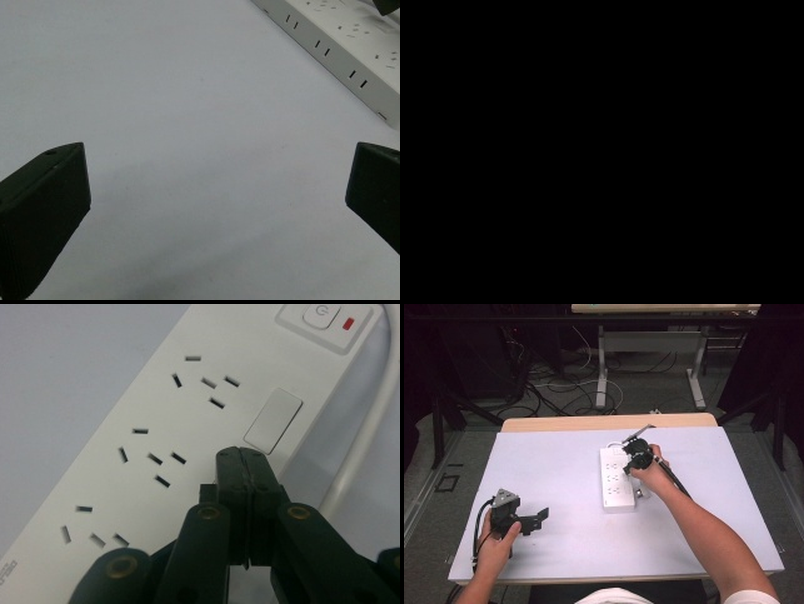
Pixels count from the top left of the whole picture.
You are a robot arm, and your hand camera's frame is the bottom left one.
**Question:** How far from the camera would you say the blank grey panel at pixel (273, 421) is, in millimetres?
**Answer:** about 121 millimetres

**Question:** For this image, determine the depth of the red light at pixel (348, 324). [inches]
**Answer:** about 4.8 inches

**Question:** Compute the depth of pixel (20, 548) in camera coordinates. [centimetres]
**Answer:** about 13.0 centimetres

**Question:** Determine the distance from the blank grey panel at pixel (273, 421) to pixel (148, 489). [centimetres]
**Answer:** about 6.4 centimetres

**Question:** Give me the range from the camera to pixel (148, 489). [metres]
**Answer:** about 0.125 metres

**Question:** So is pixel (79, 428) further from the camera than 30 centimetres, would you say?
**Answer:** no

